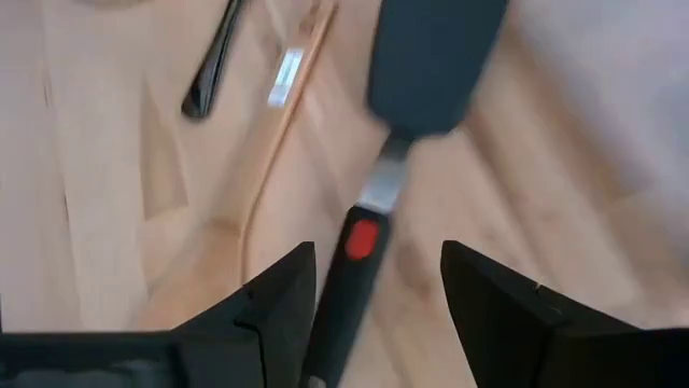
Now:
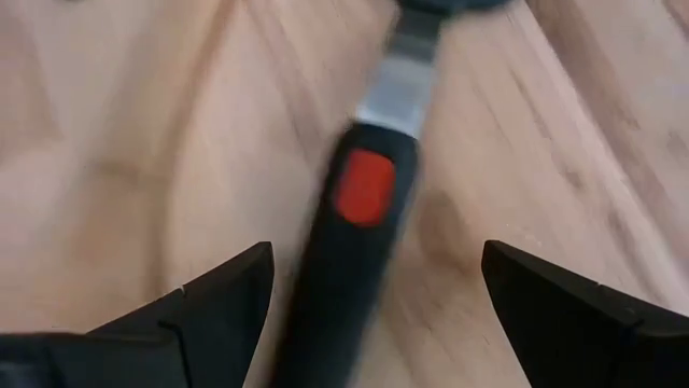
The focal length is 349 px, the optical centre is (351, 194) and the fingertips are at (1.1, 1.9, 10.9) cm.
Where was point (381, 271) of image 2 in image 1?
[372, 285]
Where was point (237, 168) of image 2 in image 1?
[290, 225]
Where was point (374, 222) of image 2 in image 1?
[367, 258]
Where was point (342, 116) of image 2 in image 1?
[353, 197]
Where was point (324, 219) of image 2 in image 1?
[337, 261]
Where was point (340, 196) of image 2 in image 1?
[349, 245]
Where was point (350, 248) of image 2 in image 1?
[354, 272]
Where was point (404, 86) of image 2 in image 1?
[386, 183]
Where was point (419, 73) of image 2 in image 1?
[395, 176]
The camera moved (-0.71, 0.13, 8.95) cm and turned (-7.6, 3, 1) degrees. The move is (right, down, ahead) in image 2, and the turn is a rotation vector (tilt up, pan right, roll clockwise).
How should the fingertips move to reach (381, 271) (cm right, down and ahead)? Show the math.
Match in image 1: (372, 285)
Lens distortion: small
With the camera's turn undone = (372, 285) rotated by (7.6, -3, -1) degrees = (355, 237)
Shift in y = 237 - 271 = -34 px
Pixels from centre = 237 - 194 = 43 px
Depth = (focal length * move down - pixels from centre * move ahead) / shift = (349 * 0.13 - 43 * 8.95) / (-34) = (45.37 - 384.85) / (-34) = -339.48 / (-34) = 10.0 cm
Right of the camera = (x - centre x) * depth / focal length = (381 - 351) * 10.0 / 349 = 0.9 cm
Down from the camera = (y - centre y) * depth / focal length = (271 - 194) * 10.0 / 349 = 2.2 cm
From the fingertips = (right, down, depth) - fingertips = (0.9, 2.2, 10.0) - (1.1, 1.9, 10.9) = (-0.2, 0.3, -0.9) cm
Between the fingers? yes
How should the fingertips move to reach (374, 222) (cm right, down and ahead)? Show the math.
Match in image 1: (367, 258)
Lens distortion: small
With the camera's turn undone = (367, 258) rotated by (7.6, -3, -1) degrees = (349, 211)
Shift in x = 349 - 374 = -25 px
Pixels from centre = 349 - 351 = -2 px
Depth = (focal length * move right - pixels from centre * move ahead) / shift = (349 * (-0.71) - (-2) * 8.95) / (-25) = (-247.79 - (-17.9)) / (-25) = -229.89 / (-25) = 9.2 cm
Right of the camera = (x - centre x) * depth / focal length = (374 - 351) * 9.2 / 349 = 0.6 cm
Down from the camera = (y - centre y) * depth / focal length = (222 - 194) * 9.2 / 349 = 0.7 cm
From the fingertips = (right, down, depth) - fingertips = (0.6, 0.7, 9.2) - (1.1, 1.9, 10.9) = (-0.5, -1.2, -1.7) cm
Between the fingers? maybe
